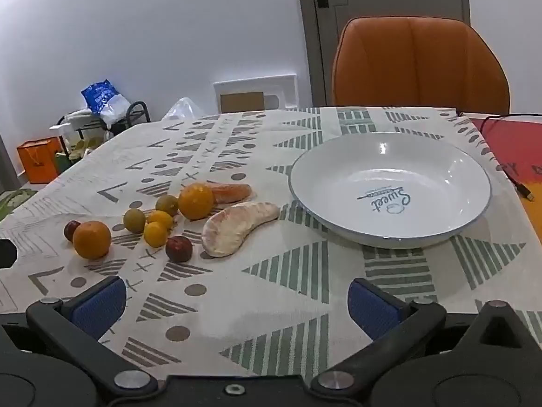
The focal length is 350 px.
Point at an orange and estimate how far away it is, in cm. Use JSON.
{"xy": [91, 238], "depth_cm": 33.3}
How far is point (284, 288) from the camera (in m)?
0.268
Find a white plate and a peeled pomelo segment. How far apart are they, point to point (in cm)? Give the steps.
White plate: pixel (386, 190), depth ≈ 35.3 cm
Peeled pomelo segment: pixel (226, 230), depth ≈ 32.9 cm
Difference in the image plane ≈ 17.7 cm
Depth difference = 35.3 - 32.9 = 2.4 cm
Distance = √(difference in the image plane² + depth difference²) = √(17.7² + 2.4²) = 17.9 cm
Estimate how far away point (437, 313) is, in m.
0.078
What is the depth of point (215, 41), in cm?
177.1
